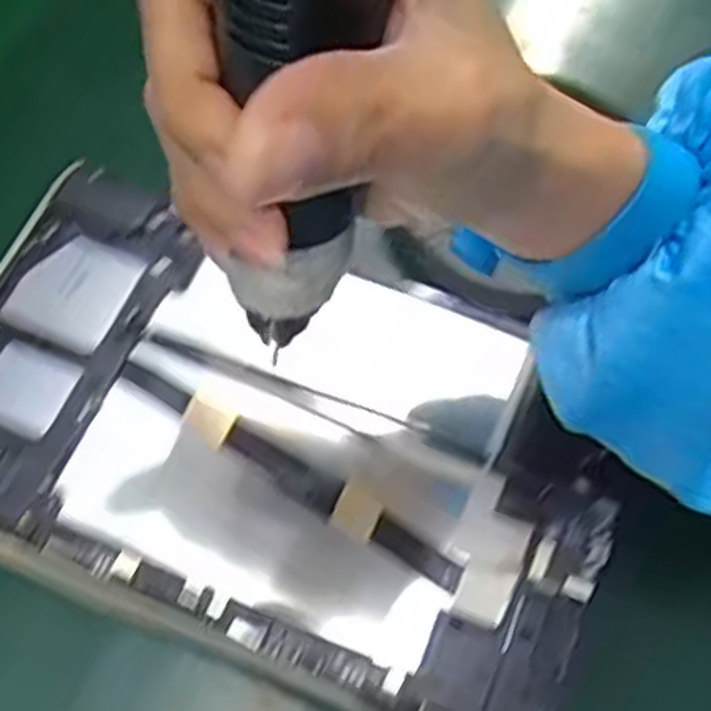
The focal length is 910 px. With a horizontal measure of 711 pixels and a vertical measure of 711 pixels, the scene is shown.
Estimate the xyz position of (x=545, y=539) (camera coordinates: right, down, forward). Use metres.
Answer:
(0.064, 0.063, 0.312)

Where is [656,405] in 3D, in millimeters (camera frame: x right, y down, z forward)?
(85, 15, 268)

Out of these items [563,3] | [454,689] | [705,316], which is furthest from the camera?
[563,3]

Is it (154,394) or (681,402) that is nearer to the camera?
(681,402)

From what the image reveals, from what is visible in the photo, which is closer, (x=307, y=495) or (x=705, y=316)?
(x=705, y=316)

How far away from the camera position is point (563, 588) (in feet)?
1.000

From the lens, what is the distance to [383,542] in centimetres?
30.9

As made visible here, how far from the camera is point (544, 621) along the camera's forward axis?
0.299 m

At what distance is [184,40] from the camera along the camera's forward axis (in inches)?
7.49

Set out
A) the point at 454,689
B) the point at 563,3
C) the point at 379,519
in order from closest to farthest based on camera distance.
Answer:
the point at 454,689 → the point at 379,519 → the point at 563,3

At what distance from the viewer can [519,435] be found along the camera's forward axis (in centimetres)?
33.1

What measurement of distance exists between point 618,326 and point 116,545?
0.172 m

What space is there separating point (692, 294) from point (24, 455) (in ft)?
0.713

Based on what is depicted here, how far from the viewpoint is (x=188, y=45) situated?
0.191m

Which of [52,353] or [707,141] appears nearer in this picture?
[707,141]

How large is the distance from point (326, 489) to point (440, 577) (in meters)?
0.049

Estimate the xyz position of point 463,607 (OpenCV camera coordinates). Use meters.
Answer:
(0.036, 0.084, 0.301)

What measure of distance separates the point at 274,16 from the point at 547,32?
0.593 meters

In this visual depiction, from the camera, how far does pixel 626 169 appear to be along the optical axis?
24.7 centimetres

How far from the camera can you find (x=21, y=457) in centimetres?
30.9

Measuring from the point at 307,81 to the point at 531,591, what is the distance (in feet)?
0.671

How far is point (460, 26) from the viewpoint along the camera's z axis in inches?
7.73
